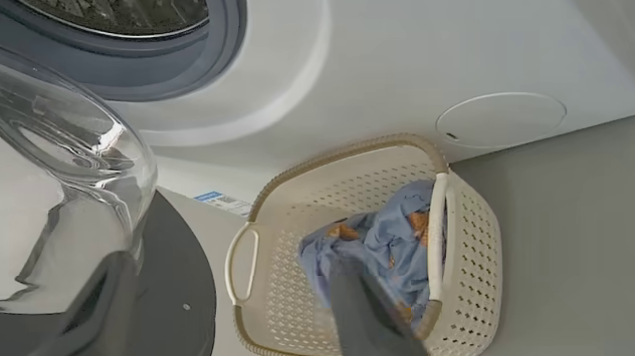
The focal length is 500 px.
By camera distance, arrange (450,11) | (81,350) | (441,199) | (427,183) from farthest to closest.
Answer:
(427,183), (441,199), (450,11), (81,350)

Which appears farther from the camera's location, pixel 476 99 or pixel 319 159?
pixel 319 159

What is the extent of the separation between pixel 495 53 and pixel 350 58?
10.6 cm

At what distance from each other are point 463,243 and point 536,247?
111mm

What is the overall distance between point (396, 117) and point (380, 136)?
38 millimetres

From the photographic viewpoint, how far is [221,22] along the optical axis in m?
0.413

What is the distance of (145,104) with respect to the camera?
0.548 meters

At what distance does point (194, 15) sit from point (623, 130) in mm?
417

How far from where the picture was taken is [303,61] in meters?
0.454

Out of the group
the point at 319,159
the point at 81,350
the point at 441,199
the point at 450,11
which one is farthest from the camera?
the point at 319,159

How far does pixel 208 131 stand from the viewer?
0.586m

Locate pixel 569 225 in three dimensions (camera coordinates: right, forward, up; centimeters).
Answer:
(22.6, 50.4, -4.4)

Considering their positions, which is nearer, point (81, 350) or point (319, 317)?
point (81, 350)

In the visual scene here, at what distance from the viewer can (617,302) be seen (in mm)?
453

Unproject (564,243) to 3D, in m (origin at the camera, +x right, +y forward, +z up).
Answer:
(0.221, 0.501, -0.061)

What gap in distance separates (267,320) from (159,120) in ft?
0.914

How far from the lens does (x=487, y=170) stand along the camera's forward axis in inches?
22.99

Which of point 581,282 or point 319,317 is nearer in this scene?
point 581,282

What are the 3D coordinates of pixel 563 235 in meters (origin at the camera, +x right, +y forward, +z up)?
(0.221, 0.504, -0.054)

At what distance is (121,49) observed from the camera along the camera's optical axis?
21.28 inches

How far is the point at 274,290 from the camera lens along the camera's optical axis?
630 millimetres

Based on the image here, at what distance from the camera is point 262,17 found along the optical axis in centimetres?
41.0

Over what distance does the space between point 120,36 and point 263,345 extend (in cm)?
38.9
